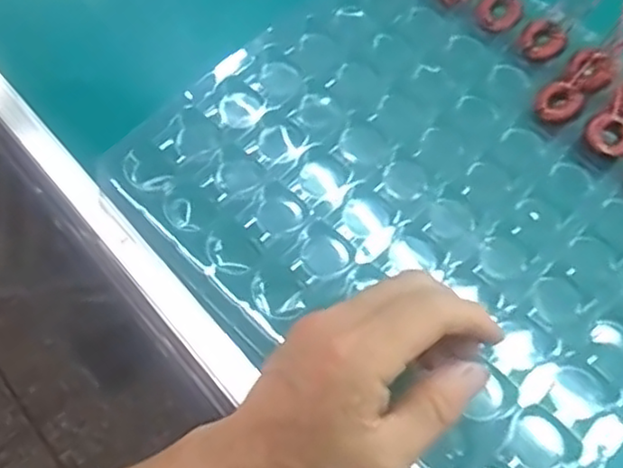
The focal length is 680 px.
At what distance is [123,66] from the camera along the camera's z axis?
49.0 centimetres

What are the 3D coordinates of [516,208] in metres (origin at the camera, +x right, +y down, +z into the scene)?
(0.116, -0.015, 0.395)

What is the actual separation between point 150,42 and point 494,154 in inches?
10.15

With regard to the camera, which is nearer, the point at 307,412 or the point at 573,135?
the point at 307,412

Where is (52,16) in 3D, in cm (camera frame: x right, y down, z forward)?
(-18.3, -15.3, 45.9)

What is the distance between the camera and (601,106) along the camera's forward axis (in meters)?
0.407

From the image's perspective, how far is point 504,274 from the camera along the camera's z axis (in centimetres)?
37.2

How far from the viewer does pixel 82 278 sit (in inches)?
31.52

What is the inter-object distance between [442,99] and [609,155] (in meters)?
0.099

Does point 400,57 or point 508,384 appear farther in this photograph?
point 400,57

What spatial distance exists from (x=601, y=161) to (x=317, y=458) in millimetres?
248

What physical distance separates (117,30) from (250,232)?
0.214 m

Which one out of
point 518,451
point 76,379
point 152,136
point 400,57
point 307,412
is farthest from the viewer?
point 76,379

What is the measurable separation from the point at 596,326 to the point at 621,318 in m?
0.014

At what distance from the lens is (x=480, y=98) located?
42.2 centimetres

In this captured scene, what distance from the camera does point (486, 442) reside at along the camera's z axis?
0.325m

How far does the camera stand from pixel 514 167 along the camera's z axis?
405mm

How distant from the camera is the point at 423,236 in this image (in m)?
0.371

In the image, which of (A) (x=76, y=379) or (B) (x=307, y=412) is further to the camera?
(A) (x=76, y=379)

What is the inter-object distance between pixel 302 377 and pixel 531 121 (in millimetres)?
235

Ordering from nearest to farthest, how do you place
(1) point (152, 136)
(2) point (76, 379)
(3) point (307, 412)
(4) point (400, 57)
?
1. (3) point (307, 412)
2. (1) point (152, 136)
3. (4) point (400, 57)
4. (2) point (76, 379)

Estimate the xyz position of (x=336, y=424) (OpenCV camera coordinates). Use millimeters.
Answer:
(9, 72, 264)

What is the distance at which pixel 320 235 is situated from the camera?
14.67 inches
